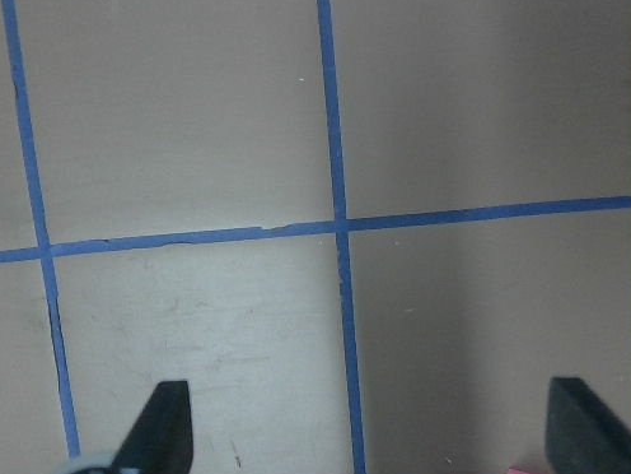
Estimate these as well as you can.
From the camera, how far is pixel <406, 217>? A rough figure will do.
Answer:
472 mm
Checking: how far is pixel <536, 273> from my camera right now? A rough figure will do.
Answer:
475 mm
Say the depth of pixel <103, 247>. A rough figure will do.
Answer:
480 mm
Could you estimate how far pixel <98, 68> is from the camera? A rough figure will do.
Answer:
462 mm
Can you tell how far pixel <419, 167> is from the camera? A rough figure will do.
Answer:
467 mm
